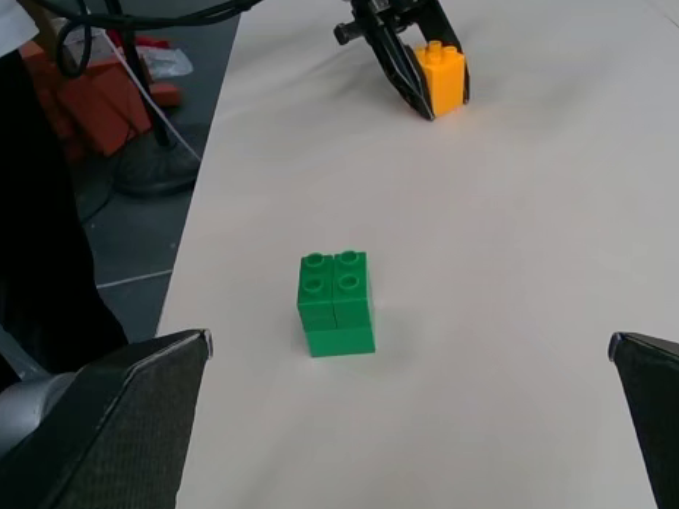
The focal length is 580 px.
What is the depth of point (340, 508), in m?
0.22
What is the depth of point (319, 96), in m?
0.46
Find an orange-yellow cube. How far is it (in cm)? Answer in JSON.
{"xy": [444, 63], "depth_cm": 39.6}
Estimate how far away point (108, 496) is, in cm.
6.3
